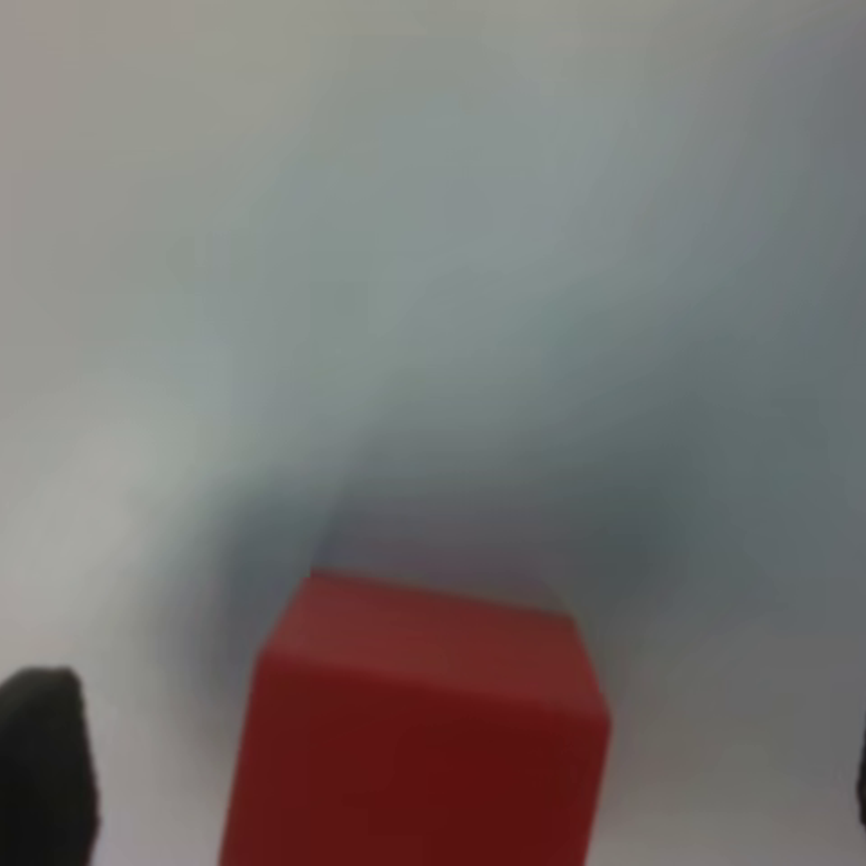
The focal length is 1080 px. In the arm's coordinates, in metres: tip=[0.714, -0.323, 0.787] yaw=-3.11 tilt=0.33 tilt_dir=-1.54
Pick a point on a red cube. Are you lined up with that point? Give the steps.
Red cube: pixel (428, 729)
Going straight down, the gripper lands at: (461, 700)
Offset right in the image ≈ -0.003 m
Offset up in the image ≈ -0.003 m
Image right, in the arm's axes = (cos(yaw), sin(yaw)) = (cos(-3.11), sin(-3.11)) = (-1.000, -0.032)
Image up, in the arm's axes = (-sin(yaw), cos(yaw)) = (0.032, -1.000)
Move = offset right × image right + offset up × image up = -0.003 × (-1.000, -0.032) + (-0.003) × (0.032, -1.000) = (0.003, 0.003) m
New position = tip + move = (0.714, -0.323) + (0.003, 0.003) = (0.717, -0.320) m
Distance to move = √(0.003² + 0.003²) = 0.004 m
Lined up (within 0.02 m)? 0.004 < 0.02, so yes
